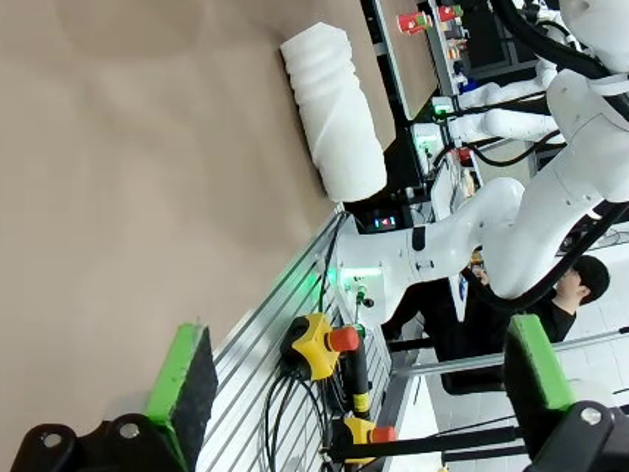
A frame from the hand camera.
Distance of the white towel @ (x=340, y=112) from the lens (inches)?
around 24 in
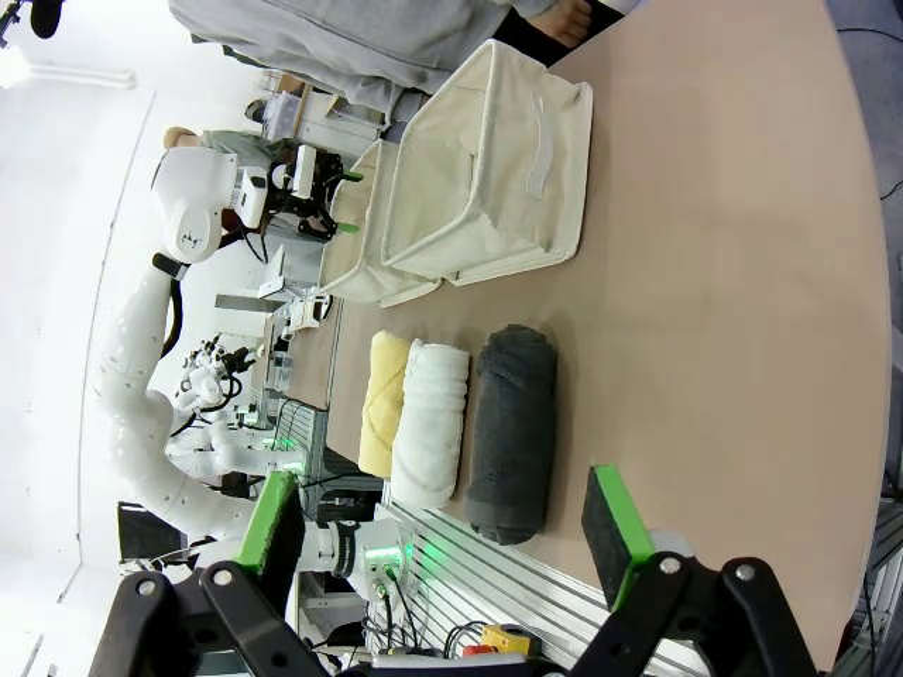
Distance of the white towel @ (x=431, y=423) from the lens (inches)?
around 25 in
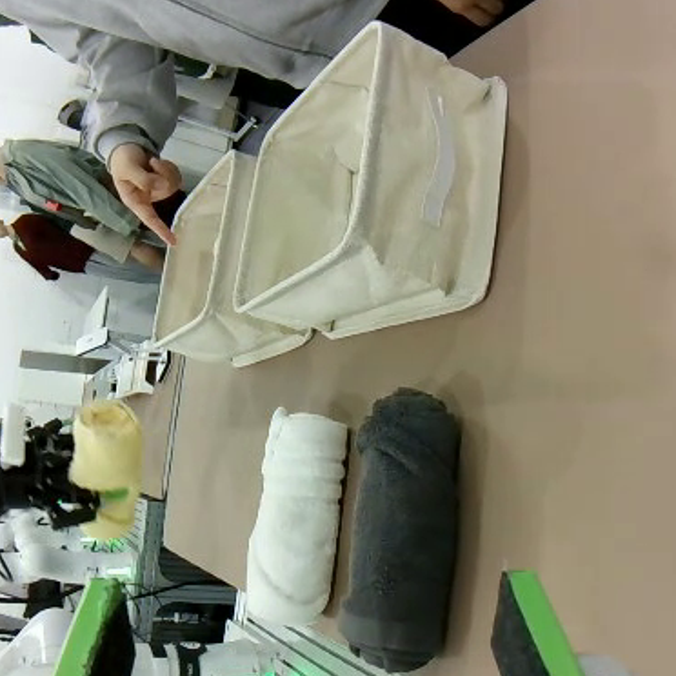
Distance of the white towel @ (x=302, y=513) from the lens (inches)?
around 25 in
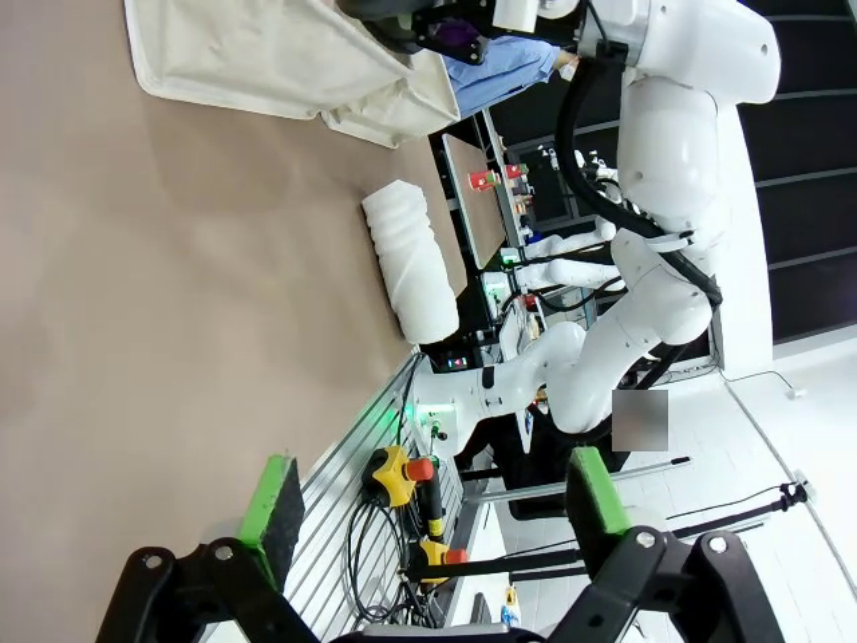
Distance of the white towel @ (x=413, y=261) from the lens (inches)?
around 24 in
